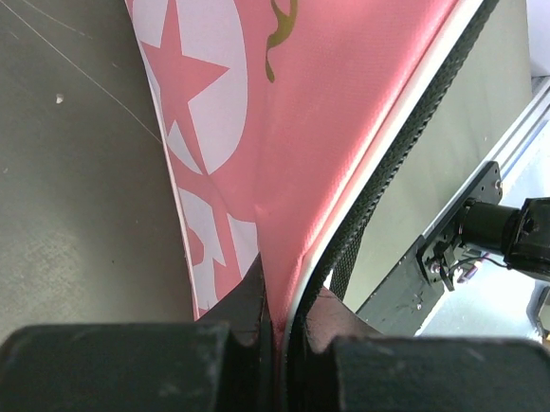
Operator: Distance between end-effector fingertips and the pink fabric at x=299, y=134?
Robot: approx. 7.0 cm
